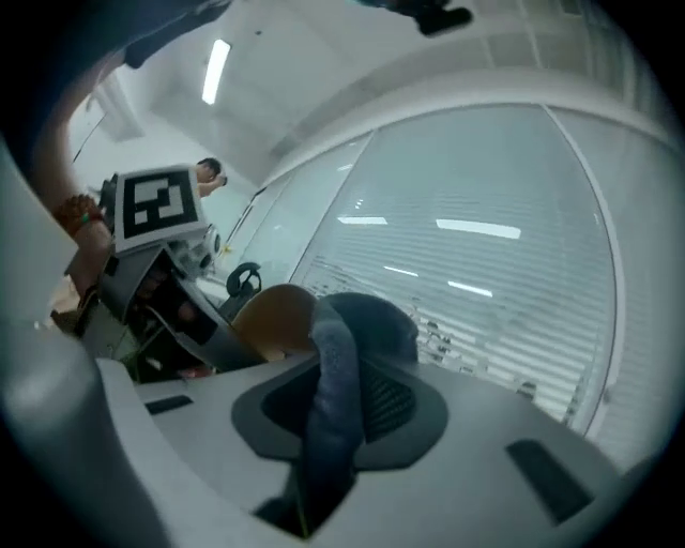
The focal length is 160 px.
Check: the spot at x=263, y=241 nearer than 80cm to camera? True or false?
False
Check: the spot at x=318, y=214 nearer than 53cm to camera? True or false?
False
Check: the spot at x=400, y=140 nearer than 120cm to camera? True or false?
True
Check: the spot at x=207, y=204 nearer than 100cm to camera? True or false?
False
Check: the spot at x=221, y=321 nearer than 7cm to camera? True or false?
False
